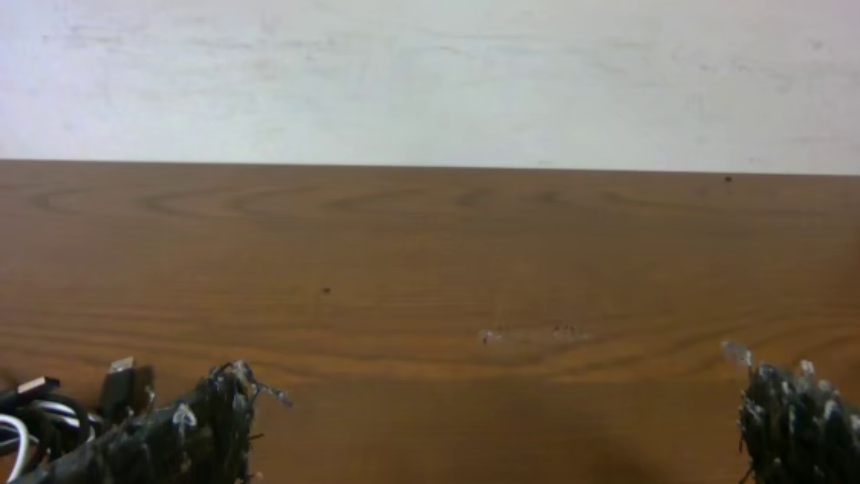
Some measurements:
<question>how much left or right till im lined up with the black USB plug @ 117,385
Measure in metres. Tell me briefly.</question>
<answer>0.217 m to the left, approximately.</answer>
<question>What advance is still needed to bring the fingertips level with the black USB plug @ 117,385 in metres? Tell me briefly.</question>
<answer>Close to 0.152 m.</answer>
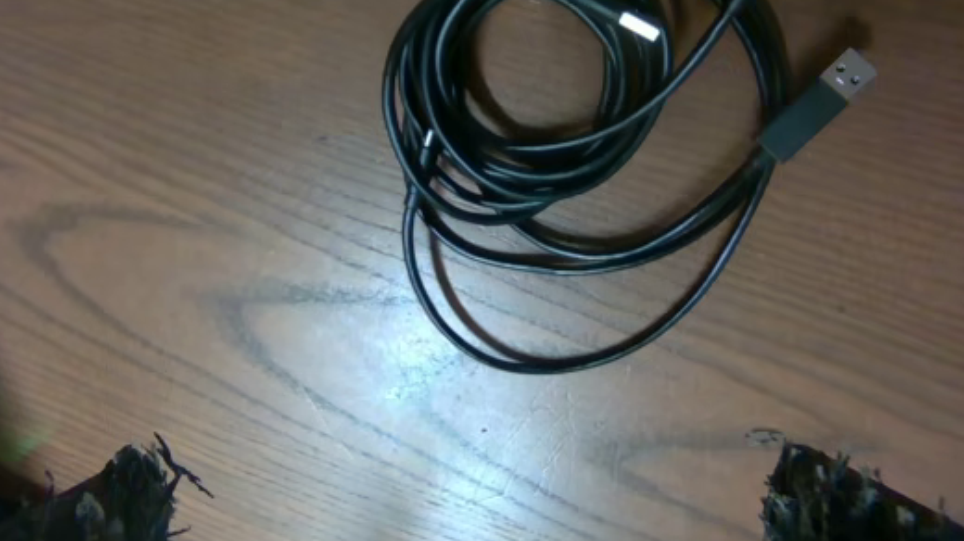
<question>how much left or right till im lined up with the black USB plug @ 849,75
Measure in metres. Tell me briefly.</question>
<answer>0.129 m to the right, approximately.</answer>
<question>What advance is still needed to bring the fingertips level with the black USB plug @ 849,75 in metres? Tell me briefly.</question>
<answer>Close to 0.137 m.</answer>
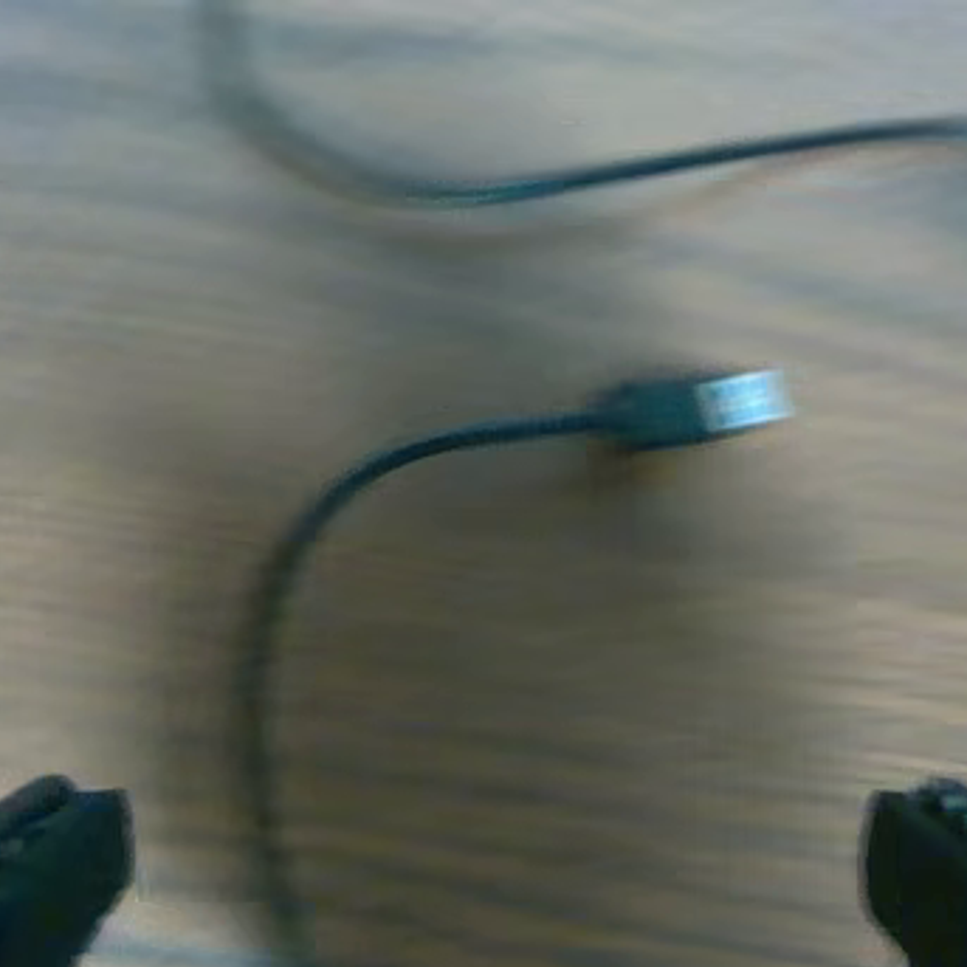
<question>how much left or right till im lined up with the black USB plug @ 661,413
Measure in metres. Tell me briefly.</question>
<answer>0.037 m to the right, approximately.</answer>
<question>What advance is still needed to bring the fingertips level with the black USB plug @ 661,413 in metres? Tell me briefly.</question>
<answer>Close to 0.128 m.</answer>
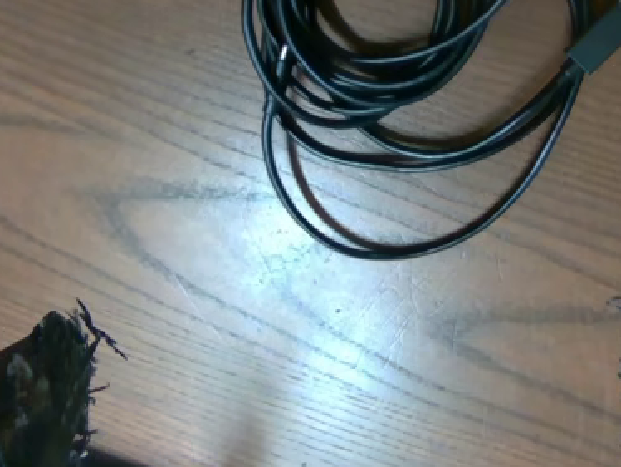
<question>how much left or right till im lined up with the black USB plug @ 613,29
Measure in metres. Tell me briefly.</question>
<answer>0.104 m to the right, approximately.</answer>
<question>What advance is still needed to bring the fingertips level with the black USB plug @ 613,29 in metres? Tell me briefly.</question>
<answer>Close to 0.142 m.</answer>
